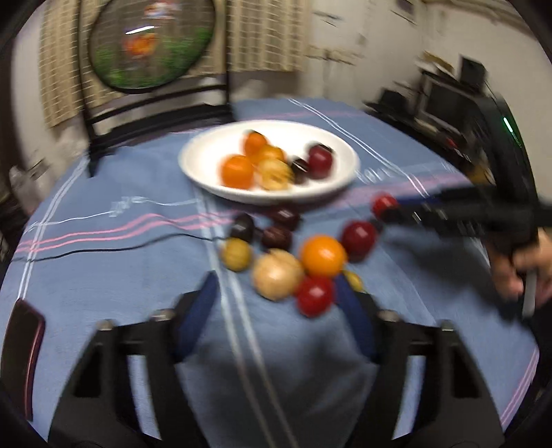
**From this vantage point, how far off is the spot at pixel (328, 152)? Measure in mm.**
264 millimeters

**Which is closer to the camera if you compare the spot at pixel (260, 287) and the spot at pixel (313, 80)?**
the spot at pixel (260, 287)

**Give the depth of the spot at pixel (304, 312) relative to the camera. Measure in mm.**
141 millimeters

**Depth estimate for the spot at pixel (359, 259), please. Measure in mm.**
185 millimeters

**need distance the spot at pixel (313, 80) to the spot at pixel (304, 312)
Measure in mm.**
1268 millimeters

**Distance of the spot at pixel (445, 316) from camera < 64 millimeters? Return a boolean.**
false

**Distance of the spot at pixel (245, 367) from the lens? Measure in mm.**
118 millimeters

